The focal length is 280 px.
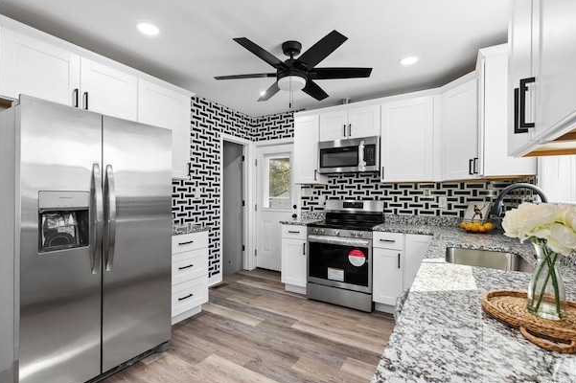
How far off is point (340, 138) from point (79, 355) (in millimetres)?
3149

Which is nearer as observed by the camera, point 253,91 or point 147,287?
point 147,287

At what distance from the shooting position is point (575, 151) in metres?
1.11

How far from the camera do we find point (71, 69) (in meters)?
2.12

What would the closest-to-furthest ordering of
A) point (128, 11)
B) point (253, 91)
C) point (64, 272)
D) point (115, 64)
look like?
point (64, 272), point (128, 11), point (115, 64), point (253, 91)

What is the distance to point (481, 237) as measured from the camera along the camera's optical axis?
2328 mm

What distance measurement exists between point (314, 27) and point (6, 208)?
2.33m

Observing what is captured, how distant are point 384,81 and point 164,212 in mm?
2665

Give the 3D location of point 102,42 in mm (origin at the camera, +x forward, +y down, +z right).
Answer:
(2319, -1243, -1553)

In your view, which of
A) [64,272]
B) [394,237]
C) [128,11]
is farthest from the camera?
[394,237]

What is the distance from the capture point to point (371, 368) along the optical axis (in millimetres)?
2048

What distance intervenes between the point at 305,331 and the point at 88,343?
168 centimetres

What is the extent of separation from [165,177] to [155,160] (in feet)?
0.49

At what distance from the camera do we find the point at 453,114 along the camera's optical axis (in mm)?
2771

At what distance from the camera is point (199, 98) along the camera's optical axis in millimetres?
3604

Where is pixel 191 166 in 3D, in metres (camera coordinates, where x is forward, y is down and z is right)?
(3.47, -0.32, -1.21)

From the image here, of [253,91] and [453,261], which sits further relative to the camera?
[253,91]

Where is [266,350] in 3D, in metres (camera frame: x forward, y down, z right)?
(2.25, 1.29, -0.17)

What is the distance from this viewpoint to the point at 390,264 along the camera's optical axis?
288cm

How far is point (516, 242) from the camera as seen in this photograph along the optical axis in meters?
2.11

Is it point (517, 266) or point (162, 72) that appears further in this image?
point (162, 72)

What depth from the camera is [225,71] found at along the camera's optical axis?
2856 mm

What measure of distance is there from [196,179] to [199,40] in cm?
175
